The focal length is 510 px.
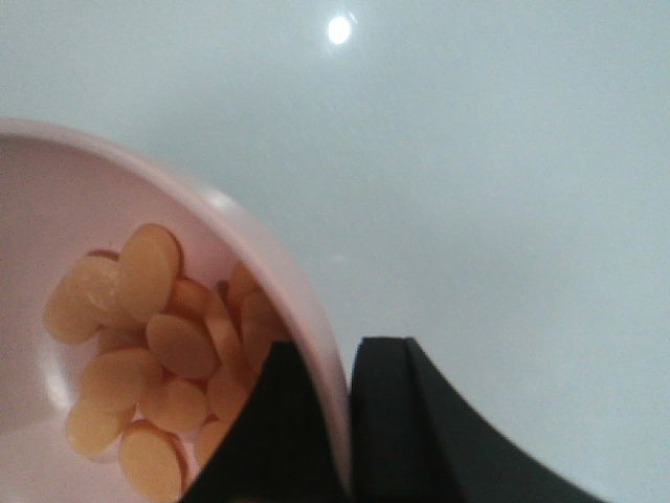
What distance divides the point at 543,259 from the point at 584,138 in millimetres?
55

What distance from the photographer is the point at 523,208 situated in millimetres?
229

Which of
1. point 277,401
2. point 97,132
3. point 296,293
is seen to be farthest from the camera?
point 97,132

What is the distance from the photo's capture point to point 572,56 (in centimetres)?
23.0

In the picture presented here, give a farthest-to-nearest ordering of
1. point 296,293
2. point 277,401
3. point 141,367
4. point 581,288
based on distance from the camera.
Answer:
1. point 581,288
2. point 141,367
3. point 296,293
4. point 277,401

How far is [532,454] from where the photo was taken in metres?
0.22

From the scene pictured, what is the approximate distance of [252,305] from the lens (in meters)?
0.14

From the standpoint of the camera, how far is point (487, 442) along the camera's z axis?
3.03 inches

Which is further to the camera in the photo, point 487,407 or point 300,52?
point 300,52

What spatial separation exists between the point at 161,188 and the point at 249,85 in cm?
14.2

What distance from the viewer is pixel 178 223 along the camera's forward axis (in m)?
0.14

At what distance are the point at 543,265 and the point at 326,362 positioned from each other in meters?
0.15

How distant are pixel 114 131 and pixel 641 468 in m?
0.29

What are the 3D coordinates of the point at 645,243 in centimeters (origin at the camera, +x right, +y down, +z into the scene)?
(13.1, 0.2, 21.7)

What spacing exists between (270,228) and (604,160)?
153 millimetres

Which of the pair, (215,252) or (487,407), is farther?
(487,407)

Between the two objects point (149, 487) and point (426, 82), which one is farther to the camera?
point (426, 82)

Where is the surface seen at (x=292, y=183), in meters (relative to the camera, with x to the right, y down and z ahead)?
(-0.020, -0.027, 0.255)

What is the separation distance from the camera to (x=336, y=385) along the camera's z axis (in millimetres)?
102

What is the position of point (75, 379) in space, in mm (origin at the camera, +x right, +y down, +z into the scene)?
(-77, 42, 157)

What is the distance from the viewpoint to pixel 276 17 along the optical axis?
0.867 ft

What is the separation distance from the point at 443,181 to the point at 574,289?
7.2cm

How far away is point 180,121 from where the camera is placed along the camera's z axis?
0.27 metres
